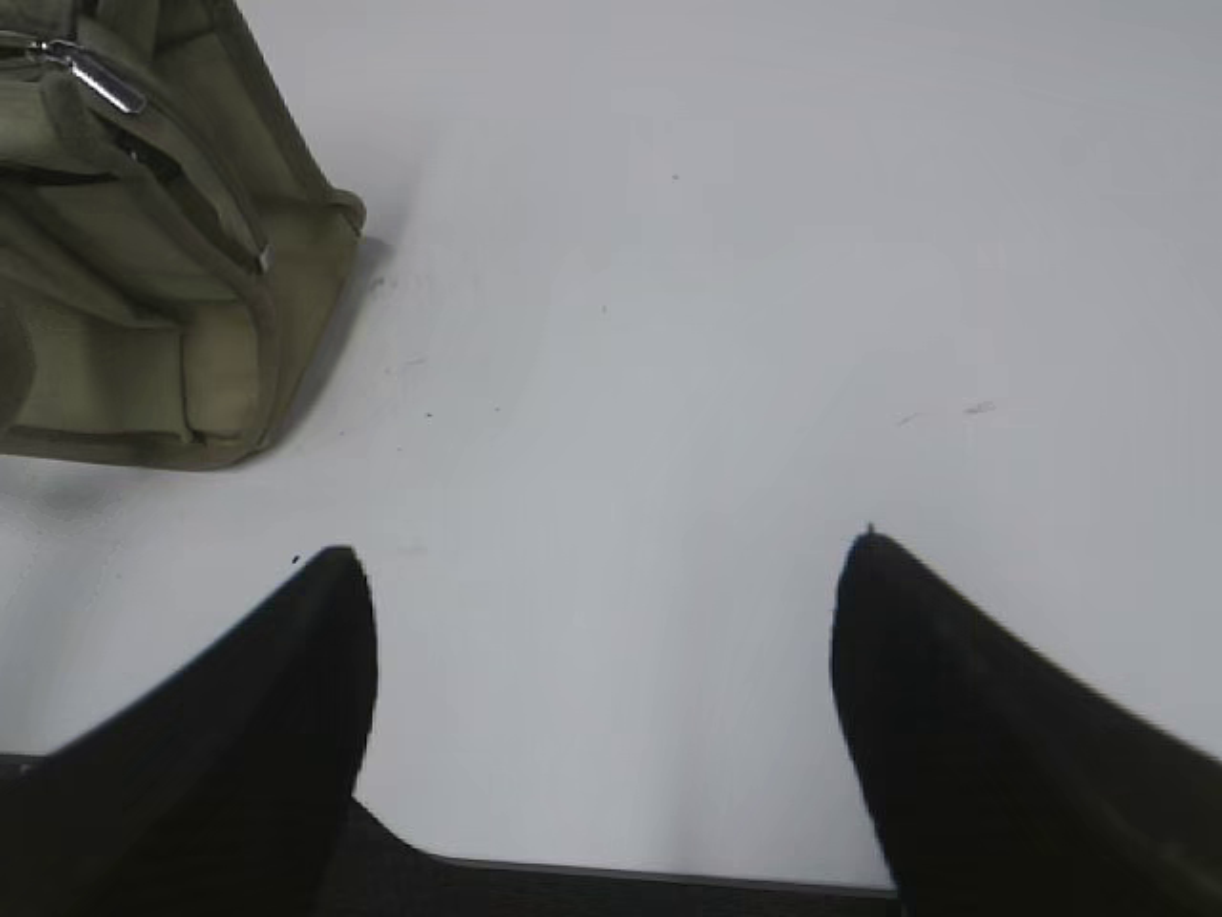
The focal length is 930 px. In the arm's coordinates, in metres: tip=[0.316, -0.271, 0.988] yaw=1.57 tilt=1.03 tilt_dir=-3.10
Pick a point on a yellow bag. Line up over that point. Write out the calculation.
Yellow bag: at (134, 249)
Where the gripper would land: (635, 887)
Error right in the image: about -0.181 m
Error up in the image: about 0.211 m
Image right, in the arm's axes = (cos(yaw), sin(yaw)) = (cos(1.57), sin(1.57)) = (0.001, 1.000)
Image up, in the arm's axes = (-sin(yaw), cos(yaw)) = (-1.000, 0.001)
Move = error right * image right + error up * image up = -0.181 * (0.001, 1.000) + 0.211 * (-1.000, 0.001) = (-0.211, -0.181) m
Goal = tip + move = (0.316, -0.271) + (-0.211, -0.181) = (0.105, -0.452) m
Distance to move = sqrt((-0.211)^2 + (-0.181)^2) = 0.278 m
Lined up to begin with (within 0.02 m)? 0.278 >= 0.02, so no
